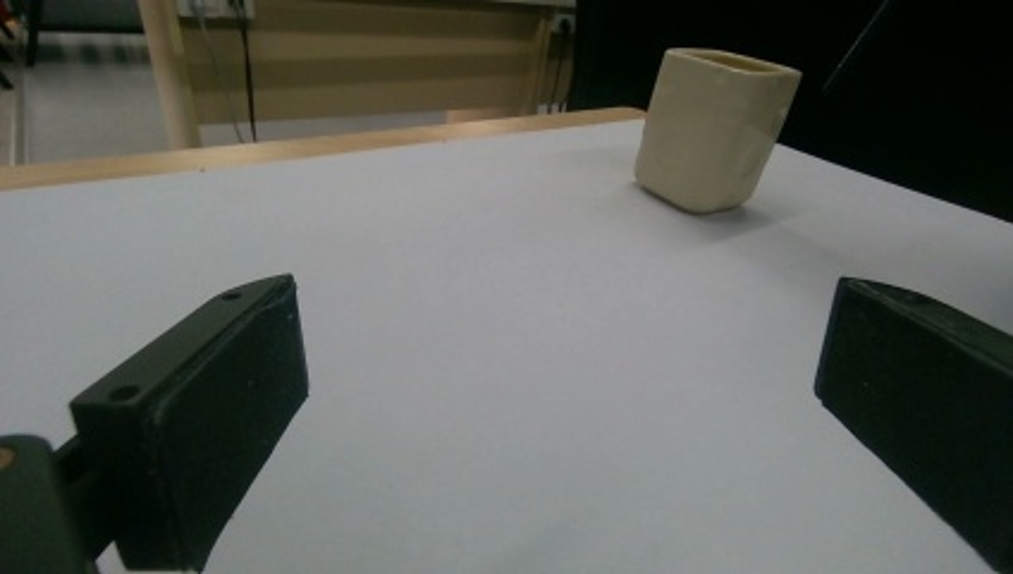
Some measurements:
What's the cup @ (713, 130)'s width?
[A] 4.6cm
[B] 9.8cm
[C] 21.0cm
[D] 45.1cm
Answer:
B
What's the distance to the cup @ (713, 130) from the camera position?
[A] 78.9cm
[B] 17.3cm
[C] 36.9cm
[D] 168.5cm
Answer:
C
